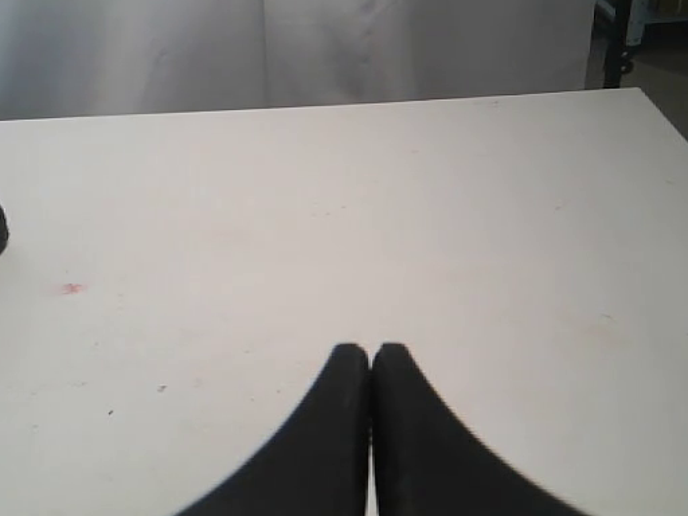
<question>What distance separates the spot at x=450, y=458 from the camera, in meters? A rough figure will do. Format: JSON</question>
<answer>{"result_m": 0.08}</answer>
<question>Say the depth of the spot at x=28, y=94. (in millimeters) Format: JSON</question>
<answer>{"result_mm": 855}</answer>
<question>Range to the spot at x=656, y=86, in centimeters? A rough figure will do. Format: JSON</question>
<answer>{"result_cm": 217}</answer>
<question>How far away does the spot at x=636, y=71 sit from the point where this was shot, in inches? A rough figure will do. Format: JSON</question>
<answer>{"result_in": 90}</answer>
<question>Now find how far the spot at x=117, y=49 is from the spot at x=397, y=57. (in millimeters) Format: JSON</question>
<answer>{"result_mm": 344}</answer>
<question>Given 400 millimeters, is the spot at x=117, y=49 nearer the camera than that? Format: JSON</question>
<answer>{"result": false}</answer>
